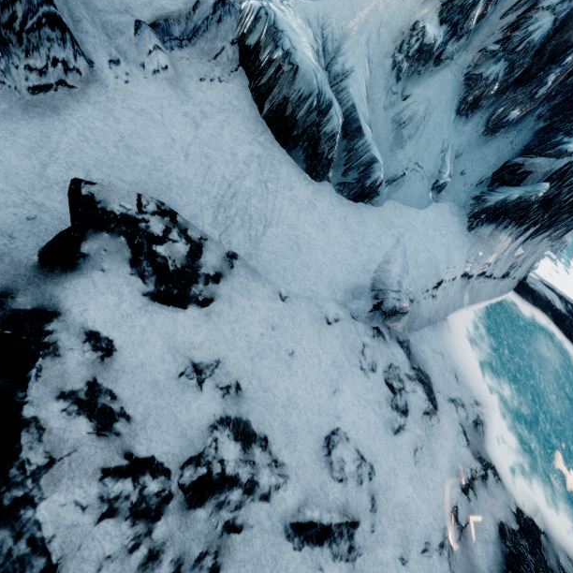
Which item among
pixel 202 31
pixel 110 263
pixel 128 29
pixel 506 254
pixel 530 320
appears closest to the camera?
pixel 110 263

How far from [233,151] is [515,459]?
38.9ft

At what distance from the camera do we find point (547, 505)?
29.4 ft

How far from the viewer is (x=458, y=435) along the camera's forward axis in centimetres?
756

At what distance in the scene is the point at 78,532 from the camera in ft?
10.3

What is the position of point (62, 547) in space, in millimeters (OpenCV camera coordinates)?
(-2318, 2699, 3049)

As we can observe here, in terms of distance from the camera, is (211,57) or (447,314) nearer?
(211,57)

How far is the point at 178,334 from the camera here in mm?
4766

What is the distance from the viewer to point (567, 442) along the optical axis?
11467mm

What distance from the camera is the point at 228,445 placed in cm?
439

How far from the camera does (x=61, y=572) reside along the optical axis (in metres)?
2.99

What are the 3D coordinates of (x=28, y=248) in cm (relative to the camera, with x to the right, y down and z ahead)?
(-371, -54, 427)

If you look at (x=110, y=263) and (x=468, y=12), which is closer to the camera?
(x=110, y=263)

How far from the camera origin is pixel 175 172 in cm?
557

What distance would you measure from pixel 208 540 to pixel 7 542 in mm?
2110

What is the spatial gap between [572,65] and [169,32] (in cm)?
992

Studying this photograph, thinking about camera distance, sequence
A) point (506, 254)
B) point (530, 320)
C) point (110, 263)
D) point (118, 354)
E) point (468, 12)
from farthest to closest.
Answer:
point (530, 320), point (506, 254), point (468, 12), point (110, 263), point (118, 354)

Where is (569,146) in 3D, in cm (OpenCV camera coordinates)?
(817, -403, 877)

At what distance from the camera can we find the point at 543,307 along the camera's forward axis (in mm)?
15425

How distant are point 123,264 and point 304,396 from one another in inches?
154

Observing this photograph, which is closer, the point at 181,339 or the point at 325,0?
the point at 181,339

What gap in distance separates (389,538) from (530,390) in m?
9.93

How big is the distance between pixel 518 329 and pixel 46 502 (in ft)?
54.5
